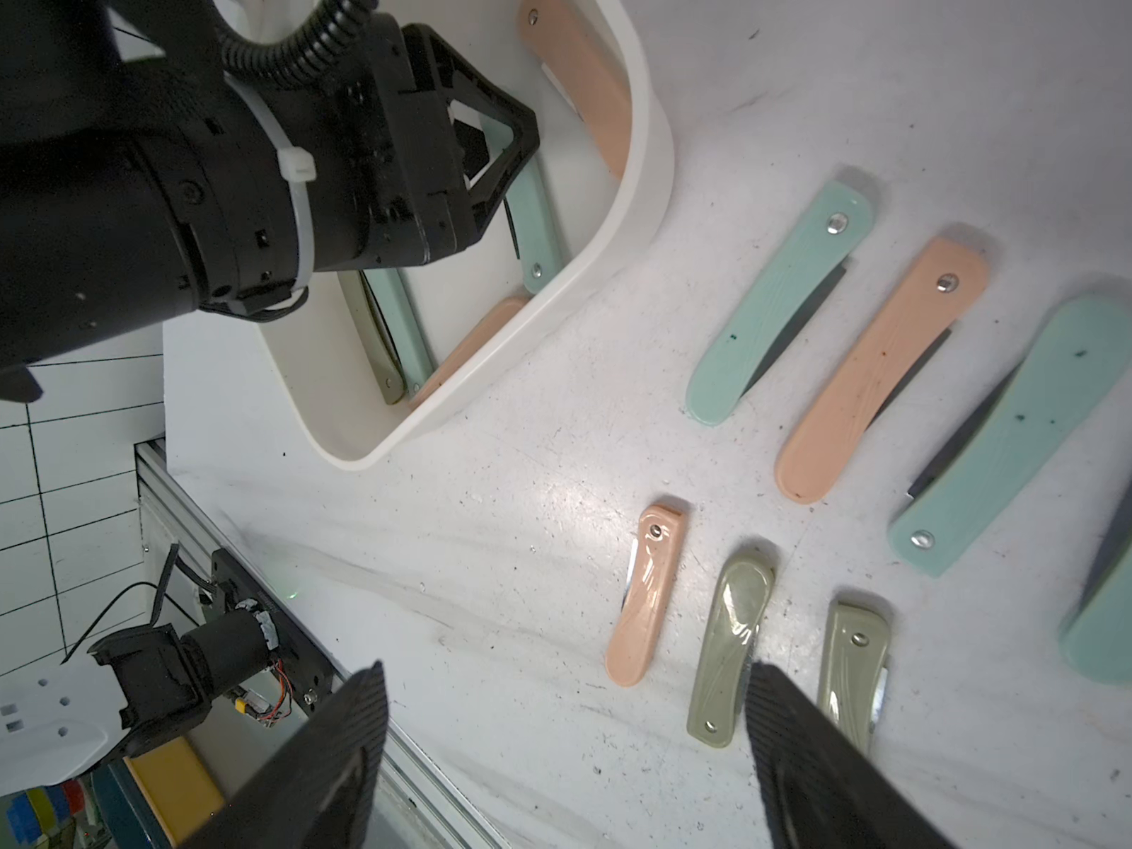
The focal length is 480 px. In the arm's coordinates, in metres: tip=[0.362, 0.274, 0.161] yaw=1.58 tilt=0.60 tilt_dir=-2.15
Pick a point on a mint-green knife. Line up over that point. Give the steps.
Mint-green knife: pixel (998, 449)
Spot straight below the gripper: (721, 502)
Gap right in the image ≈ 0.090 m
Gap up in the image ≈ 0.034 m
Image right, in the arm's axes = (cos(yaw), sin(yaw)) = (cos(1.58), sin(1.58)) = (-0.009, 1.000)
Image up, in the arm's axes = (-sin(yaw), cos(yaw)) = (-1.000, -0.009)
Move = gap right × image right + gap up × image up = 0.090 × (-0.009, 1.000) + 0.034 × (-1.000, -0.009) = (-0.035, 0.090) m
Goal = tip + move = (0.362, 0.274) + (-0.035, 0.090) = (0.327, 0.364) m
Length of the move = √((-0.035)² + 0.090²) = 0.097 m
Lined up before moving (within 0.02 m)? 0.097 ≥ 0.02, so no
